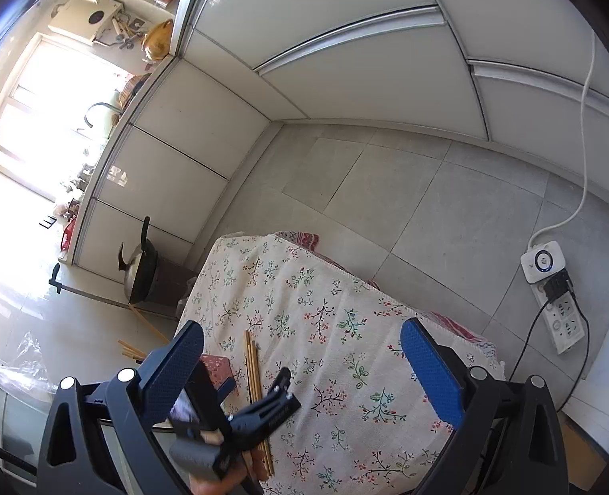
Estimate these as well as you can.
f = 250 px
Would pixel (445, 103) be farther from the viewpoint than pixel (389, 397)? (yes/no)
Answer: yes
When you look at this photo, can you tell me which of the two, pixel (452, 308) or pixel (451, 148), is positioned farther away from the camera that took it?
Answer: Pixel (451, 148) is more distant.
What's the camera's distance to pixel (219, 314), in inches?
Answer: Around 19.1 inches.
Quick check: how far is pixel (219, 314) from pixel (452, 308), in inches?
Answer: 19.3 inches or so.
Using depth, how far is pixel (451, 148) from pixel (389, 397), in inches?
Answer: 24.7 inches
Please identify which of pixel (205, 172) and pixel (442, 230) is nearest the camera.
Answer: Pixel (442, 230) is nearer the lens.
